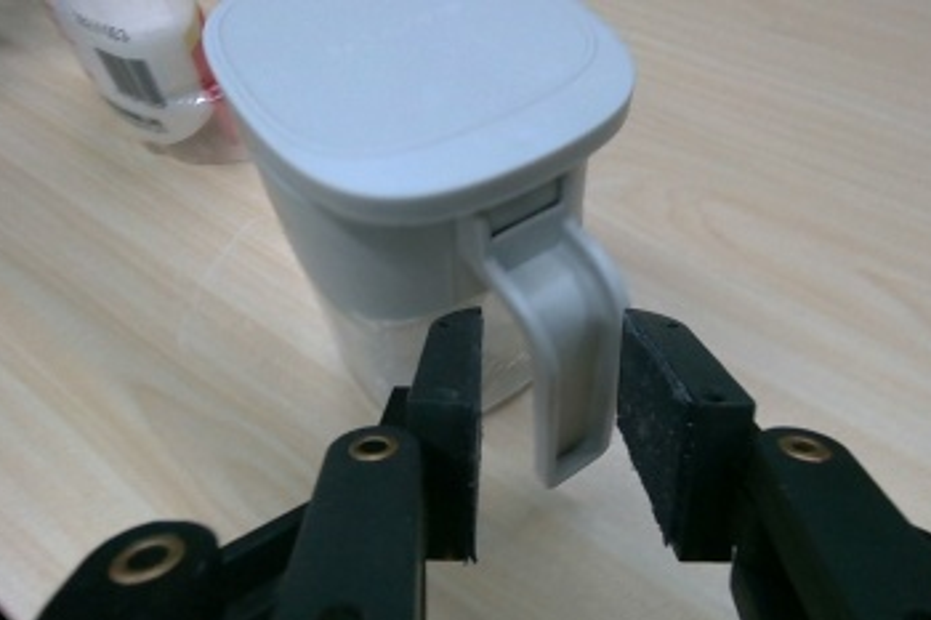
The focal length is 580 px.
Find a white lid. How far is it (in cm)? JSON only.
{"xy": [426, 102], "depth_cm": 10.6}
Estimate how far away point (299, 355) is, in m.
0.210
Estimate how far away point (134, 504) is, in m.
0.180
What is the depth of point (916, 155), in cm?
26.9
